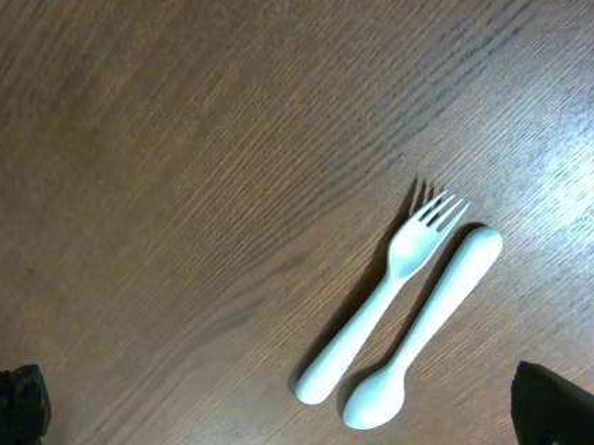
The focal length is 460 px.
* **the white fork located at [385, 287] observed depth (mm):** 266
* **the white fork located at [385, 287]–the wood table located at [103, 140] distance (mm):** 175
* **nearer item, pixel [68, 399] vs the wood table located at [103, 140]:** wood table located at [103, 140]
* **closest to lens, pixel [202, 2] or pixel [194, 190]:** pixel [202, 2]
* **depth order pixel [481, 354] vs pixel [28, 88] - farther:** pixel [481, 354]
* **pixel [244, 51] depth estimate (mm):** 224
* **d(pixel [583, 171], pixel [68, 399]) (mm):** 341
